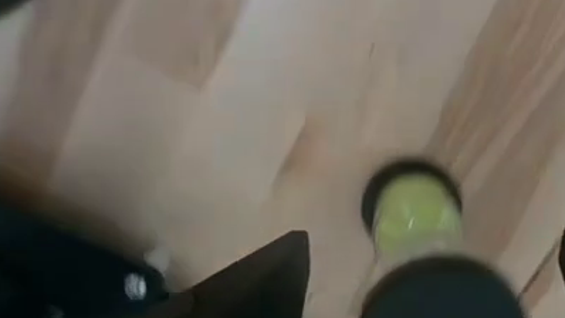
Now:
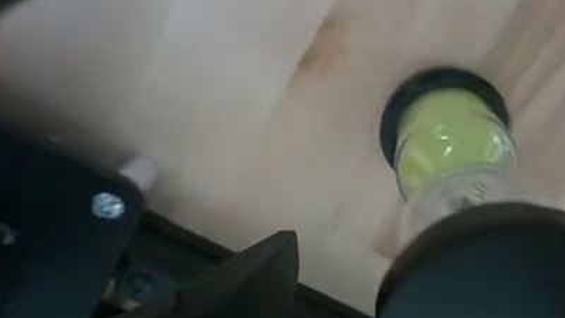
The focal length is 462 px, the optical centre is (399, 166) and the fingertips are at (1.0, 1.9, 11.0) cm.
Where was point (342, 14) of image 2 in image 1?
[314, 128]
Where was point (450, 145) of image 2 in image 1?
[412, 219]
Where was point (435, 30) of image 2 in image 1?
[383, 134]
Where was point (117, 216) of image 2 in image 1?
[142, 296]
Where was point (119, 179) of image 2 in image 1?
[144, 265]
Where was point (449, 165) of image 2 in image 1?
[411, 234]
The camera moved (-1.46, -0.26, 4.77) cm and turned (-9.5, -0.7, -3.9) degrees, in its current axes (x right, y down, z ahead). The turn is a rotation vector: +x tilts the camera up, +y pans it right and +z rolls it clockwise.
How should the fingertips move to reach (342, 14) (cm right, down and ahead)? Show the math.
In image 1: (314, 128)
Lens distortion: small
Corrected for the turn = (314, 128) rotated by (9.5, 0.7, 3.9) degrees = (323, 44)
Disparity in y = 44 - 14 = 30 px
Pixels from centre = 44 - 166 = -122 px
Depth = (focal length * move down - pixels from centre * move ahead) / disparity = (462 * (-0.26) - (-122) * 4.77) / 30 = (-120.12 - (-581.94)) / 30 = 461.82 / 30 = 15.4 cm
Right of the camera = (x - centre x) * depth / focal length = (342 - 399) * 15.4 / 462 = -1.9 cm
Down from the camera = (y - centre y) * depth / focal length = (14 - 166) * 15.4 / 462 = -5.1 cm
From the fingertips = (right, down, depth) - fingertips = (-1.9, -5.1, 15.4) - (1.0, 1.9, 11.0) = (-2.9, -7.0, 4.4) cm
Is that point where the fingertips would close? no
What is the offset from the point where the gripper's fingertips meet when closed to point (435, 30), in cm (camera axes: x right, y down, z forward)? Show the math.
In image 1: (383, 134)
Lens distortion: small
Corrected for the turn = (383, 134) rotated by (9.5, 0.7, 3.9) degrees = (393, 55)
Disparity in x = 393 - 435 = -42 px
Pixels from centre = 393 - 399 = -6 px
Depth = (focal length * move right - pixels from centre * move ahead) / disparity = (462 * (-1.46) - (-6) * 4.77) / (-42) = (-674.52 - (-28.62)) / (-42) = -645.9 / (-42) = 15.4 cm
Right of the camera = (x - centre x) * depth / focal length = (435 - 399) * 15.4 / 462 = 1.2 cm
Down from the camera = (y - centre y) * depth / focal length = (30 - 166) * 15.4 / 462 = -4.5 cm
From the fingertips = (right, down, depth) - fingertips = (1.2, -4.5, 15.4) - (1.0, 1.9, 11.0) = (0.2, -6.4, 4.4) cm
Is that point where the fingertips would close? no
